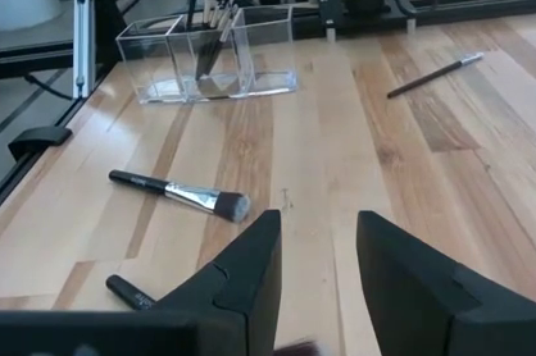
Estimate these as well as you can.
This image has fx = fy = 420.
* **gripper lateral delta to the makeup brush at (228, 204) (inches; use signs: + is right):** -1.9
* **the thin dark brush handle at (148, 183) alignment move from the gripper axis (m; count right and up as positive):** [-0.116, -0.084]
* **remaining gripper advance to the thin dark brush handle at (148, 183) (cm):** 20.7
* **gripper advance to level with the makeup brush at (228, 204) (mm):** 171
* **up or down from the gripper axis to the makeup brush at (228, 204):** down
